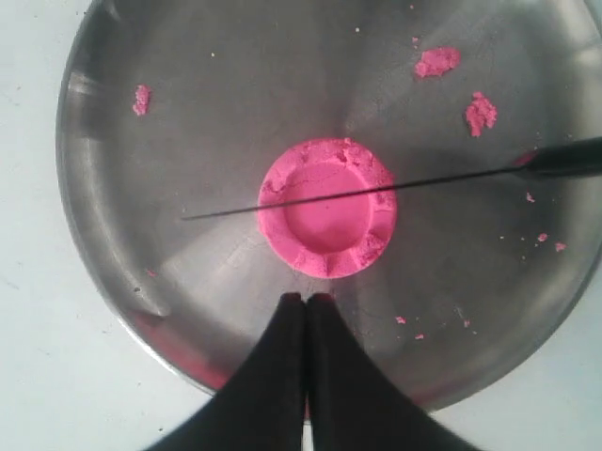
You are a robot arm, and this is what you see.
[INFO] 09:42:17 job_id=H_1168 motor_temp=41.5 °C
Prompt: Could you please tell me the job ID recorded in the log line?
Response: The job ID is H_1168.

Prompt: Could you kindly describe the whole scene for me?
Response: A round grey metal tray sits on a pale surface, seen from above. A pink, dough-like disc with a raised rim lies near its middle, with smaller pink bits scattered around. A thin dark tool reaches in from the right, and a black pointed shape, probably part of the gripper, rises from the bottom edge.

Prompt: From this vantage point, how far off is the pink dough at pixel (327, 207)?
Response: 20.4 cm.

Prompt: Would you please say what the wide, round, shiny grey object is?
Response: It is a shallow metal tray or dish.

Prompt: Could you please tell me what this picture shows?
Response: It shows a pink, dough-like disc with a raised rim on a round metal tray, with a long, thin dark tool held across it.

